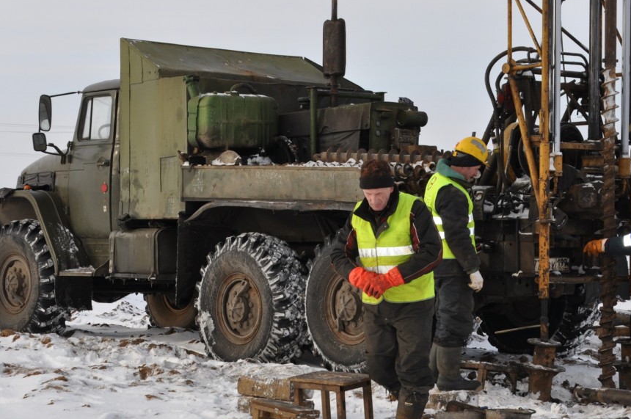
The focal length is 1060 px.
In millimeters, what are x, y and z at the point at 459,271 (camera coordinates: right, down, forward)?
(1057, 452, 7721)

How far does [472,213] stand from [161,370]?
310cm

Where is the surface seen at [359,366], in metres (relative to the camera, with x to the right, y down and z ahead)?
(0.36, 1.29, 8.65)

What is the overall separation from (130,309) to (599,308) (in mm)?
7191

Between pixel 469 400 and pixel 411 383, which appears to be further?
pixel 469 400

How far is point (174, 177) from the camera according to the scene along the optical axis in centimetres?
1049

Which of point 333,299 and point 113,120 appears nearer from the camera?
point 333,299

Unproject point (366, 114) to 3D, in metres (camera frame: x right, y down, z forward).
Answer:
(0.49, -0.91, 10.07)

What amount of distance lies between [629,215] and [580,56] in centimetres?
142

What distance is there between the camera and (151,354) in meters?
10.4

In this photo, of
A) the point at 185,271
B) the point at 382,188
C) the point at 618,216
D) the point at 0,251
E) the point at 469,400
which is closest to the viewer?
the point at 382,188

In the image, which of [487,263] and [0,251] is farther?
[0,251]

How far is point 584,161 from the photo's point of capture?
28.1ft

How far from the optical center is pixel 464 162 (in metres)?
7.77

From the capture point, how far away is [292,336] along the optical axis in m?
9.40

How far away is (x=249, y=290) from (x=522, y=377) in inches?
109

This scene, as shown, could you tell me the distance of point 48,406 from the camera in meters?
7.49

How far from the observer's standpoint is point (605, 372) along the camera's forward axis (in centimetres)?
839

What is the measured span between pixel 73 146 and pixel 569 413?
22.7 ft

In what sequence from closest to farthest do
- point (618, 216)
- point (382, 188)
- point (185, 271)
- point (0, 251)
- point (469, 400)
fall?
point (382, 188) → point (469, 400) → point (618, 216) → point (185, 271) → point (0, 251)

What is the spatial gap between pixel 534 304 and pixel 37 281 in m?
5.61

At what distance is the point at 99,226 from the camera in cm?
1177

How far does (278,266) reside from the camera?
9.41 meters
